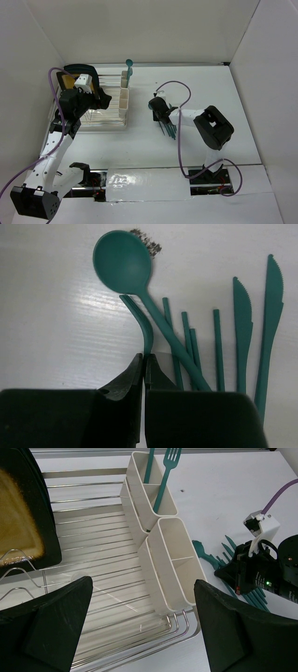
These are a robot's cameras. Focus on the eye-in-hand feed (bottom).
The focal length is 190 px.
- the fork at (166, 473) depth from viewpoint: 29.1 cm
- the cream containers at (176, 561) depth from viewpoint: 26.4 cm
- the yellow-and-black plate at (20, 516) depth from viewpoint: 24.0 cm
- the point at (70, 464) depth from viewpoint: 48.6 cm
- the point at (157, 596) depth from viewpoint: 29.2 cm
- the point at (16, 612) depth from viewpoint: 7.7 cm
